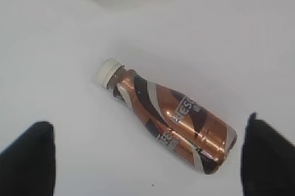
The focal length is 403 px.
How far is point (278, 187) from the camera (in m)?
0.093
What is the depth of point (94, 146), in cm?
46.3
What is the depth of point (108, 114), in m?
0.473
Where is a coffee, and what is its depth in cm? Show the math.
Location: (165, 116)
Edge pixels: (99, 72), (227, 157)
Apparent size = √((227 − 99)² + (157 − 72)²) = 154 px
Physical size ≈ 16.3 cm
Distance from the camera = focal length × physical size ÷ apparent size = 403 × 16.3 ÷ 154 = 42.7 cm
